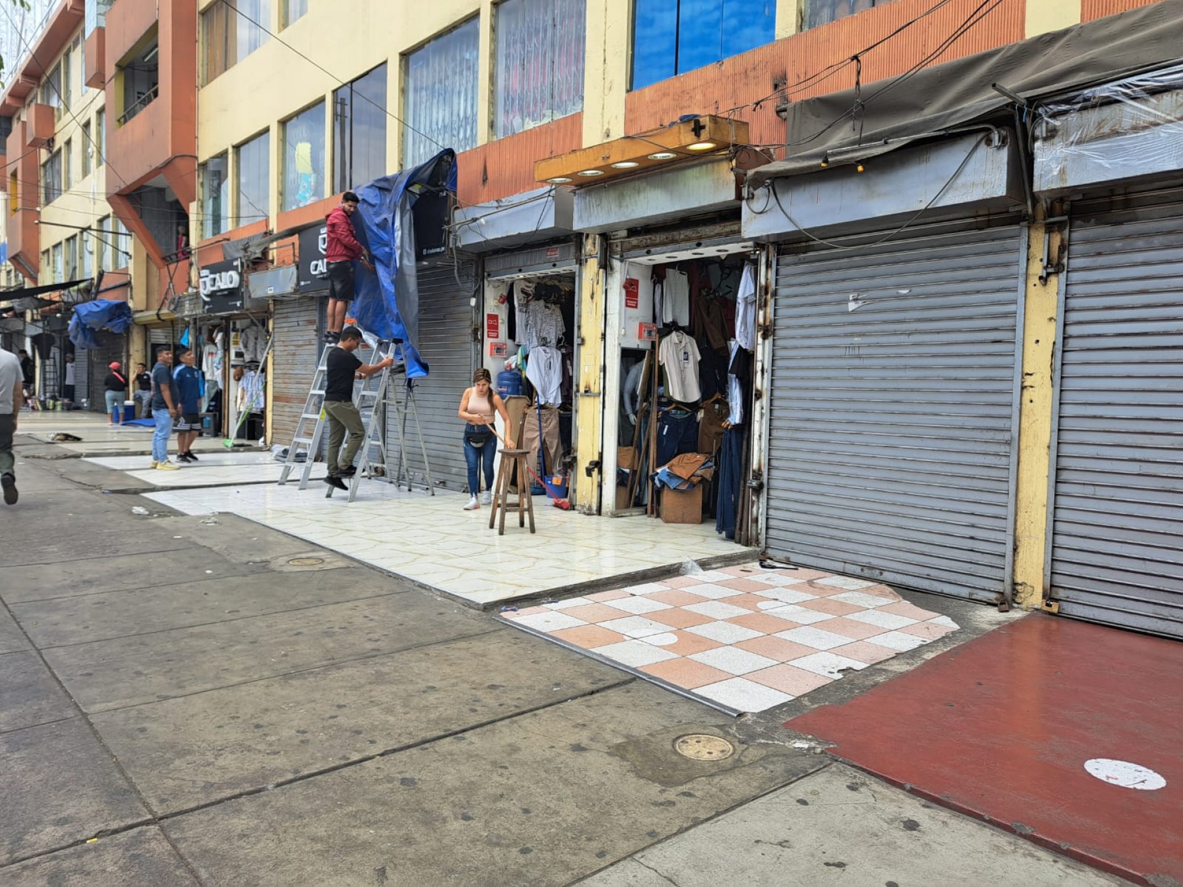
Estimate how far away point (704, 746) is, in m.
3.807
